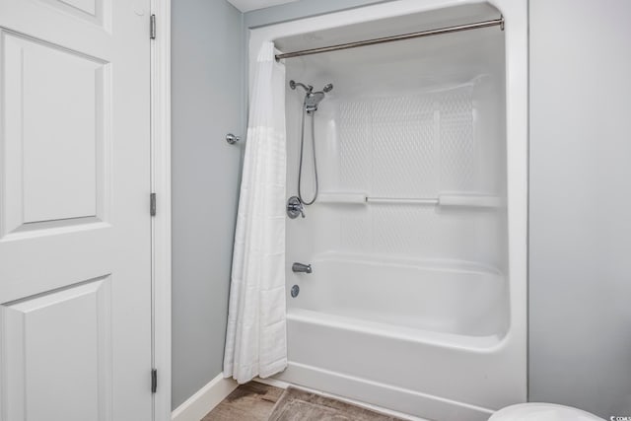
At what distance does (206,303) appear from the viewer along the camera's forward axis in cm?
170

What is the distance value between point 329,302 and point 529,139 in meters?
1.66

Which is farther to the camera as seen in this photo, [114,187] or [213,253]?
[213,253]

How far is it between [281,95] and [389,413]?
5.80 ft

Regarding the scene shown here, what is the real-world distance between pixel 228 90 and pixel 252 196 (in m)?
0.59

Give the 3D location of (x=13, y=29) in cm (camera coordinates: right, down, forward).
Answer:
(-82, -49, 91)

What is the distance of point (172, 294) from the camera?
1475mm

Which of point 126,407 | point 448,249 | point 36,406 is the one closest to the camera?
point 36,406

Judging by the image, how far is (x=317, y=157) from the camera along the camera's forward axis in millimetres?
2688

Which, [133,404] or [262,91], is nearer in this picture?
[133,404]

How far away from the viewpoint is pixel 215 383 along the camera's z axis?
175 cm

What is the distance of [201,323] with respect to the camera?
5.48 feet

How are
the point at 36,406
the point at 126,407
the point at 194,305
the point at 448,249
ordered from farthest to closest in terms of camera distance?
the point at 448,249
the point at 194,305
the point at 126,407
the point at 36,406

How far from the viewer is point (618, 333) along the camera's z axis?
53.1 inches

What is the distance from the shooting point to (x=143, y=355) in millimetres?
1334

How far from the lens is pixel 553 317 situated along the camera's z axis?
142cm

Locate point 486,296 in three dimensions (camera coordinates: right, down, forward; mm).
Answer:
(1087, 545, 2123)

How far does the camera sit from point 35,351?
99 centimetres

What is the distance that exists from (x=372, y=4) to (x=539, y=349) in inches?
69.2

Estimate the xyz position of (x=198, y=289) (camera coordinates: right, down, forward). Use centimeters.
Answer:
(-57, 39, 164)

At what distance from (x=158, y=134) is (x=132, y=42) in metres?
0.34

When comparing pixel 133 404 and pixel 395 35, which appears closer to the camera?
pixel 133 404

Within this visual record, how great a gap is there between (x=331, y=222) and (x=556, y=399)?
1.70 meters
